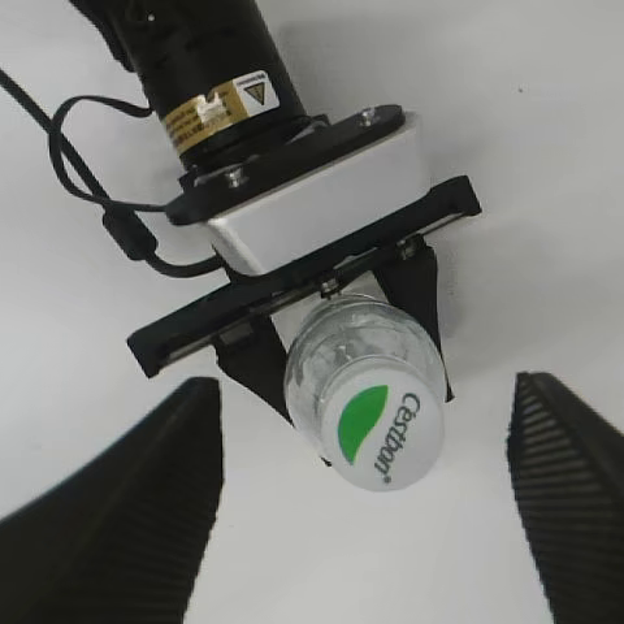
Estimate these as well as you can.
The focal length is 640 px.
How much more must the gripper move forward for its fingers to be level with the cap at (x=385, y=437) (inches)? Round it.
1 inch

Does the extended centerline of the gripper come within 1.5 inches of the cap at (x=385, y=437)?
yep

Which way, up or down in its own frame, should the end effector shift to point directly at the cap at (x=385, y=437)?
down

